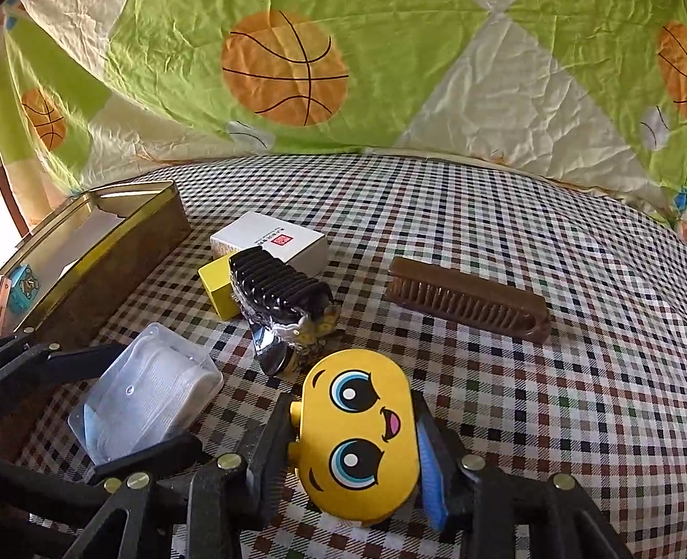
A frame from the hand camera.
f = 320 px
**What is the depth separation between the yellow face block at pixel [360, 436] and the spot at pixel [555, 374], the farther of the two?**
The front-to-back separation from the yellow face block at pixel [360, 436] back to the spot at pixel [555, 374] is 4.8 cm.

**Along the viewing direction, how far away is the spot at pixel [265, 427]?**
From the lens, the spot at pixel [265, 427] is about 8.8 cm away.

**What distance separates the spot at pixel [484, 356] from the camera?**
The spot at pixel [484, 356] has a depth from the camera of 15.0 cm.

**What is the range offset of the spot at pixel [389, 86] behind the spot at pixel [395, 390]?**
Along the optical axis, the spot at pixel [389, 86] is offset behind the spot at pixel [395, 390] by 20.2 cm.

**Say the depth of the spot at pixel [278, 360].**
Relative to the camera, the spot at pixel [278, 360] sits at a depth of 13.6 cm.

